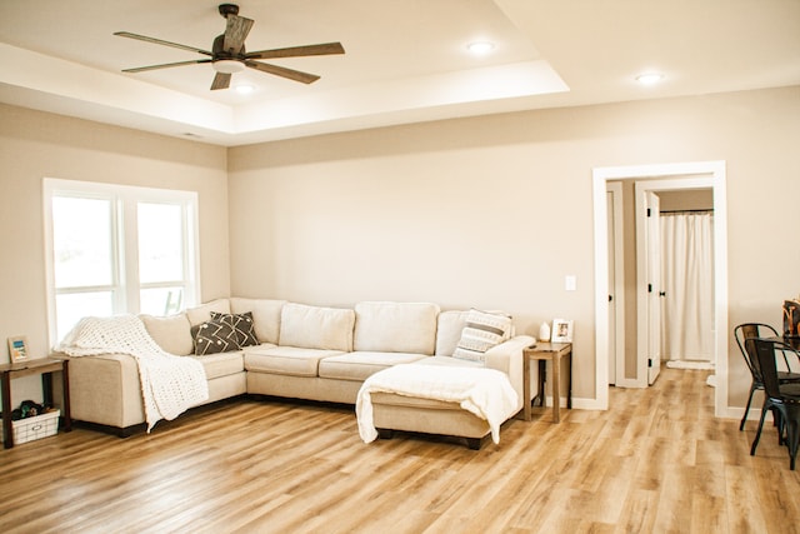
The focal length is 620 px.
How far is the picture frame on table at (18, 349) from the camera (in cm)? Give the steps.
Opposite edges: (16, 336), (19, 362)
Physical span ≈ 20.7 cm
Apparent span = √((19 − 16)² + (362 − 336)²) = 26 px
Distance from the camera = focal length × physical span ÷ apparent span = 620 × 20.7 ÷ 26 = 493.6 cm
